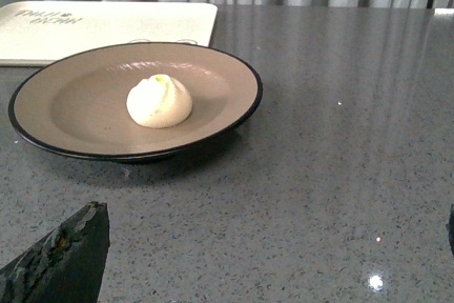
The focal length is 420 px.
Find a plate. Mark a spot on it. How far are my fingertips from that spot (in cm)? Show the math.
Where the fingertips would meet: at (268, 215), depth ≈ 10.0 cm
Plate: at (68, 109), depth ≈ 38.5 cm
Ahead = object depth - fingertip depth = 38.5 - 10.0 = 28.5 cm
Right of the fingertips ≈ -16.2 cm
Down from the fingertips ≈ -3.3 cm
Distance = √(ahead² + right² + down²) = √(28.5² + (-16.2)² + (-3.3)²) = 32.9 cm
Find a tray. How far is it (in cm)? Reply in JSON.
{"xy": [26, 34], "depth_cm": 63.9}
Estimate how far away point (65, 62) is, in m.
0.428
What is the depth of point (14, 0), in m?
0.849
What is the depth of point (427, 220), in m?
0.306
